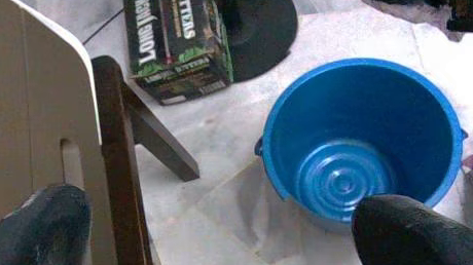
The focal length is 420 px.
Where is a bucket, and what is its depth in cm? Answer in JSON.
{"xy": [344, 152], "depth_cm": 81.2}
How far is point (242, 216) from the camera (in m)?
0.838
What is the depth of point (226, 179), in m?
0.867
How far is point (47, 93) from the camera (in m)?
0.339
